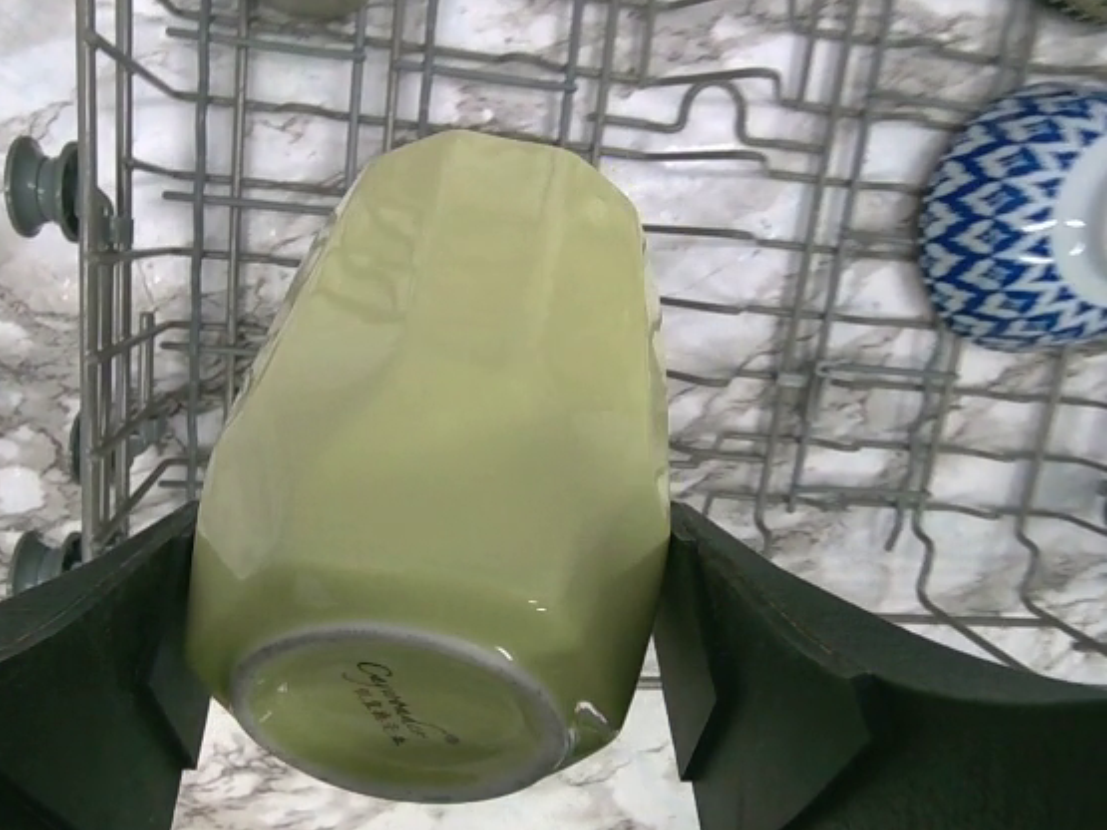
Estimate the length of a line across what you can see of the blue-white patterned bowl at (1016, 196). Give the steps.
Real size ≈ 10.7 cm
Edge pixels: (1013, 94), (1013, 350)
Size in pixels = 350 - 94 = 256 px
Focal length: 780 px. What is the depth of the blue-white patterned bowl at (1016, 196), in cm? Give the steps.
Depth = focal length × real size / size in pixels = 780 × 10.7 / 256 = 32.6 cm
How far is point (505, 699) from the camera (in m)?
0.103
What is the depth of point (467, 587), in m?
0.098
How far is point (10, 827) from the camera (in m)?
0.078
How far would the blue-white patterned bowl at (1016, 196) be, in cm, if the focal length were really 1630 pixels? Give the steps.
Depth = focal length × real size / size in pixels = 1630 × 10.7 / 256 = 68.1 cm
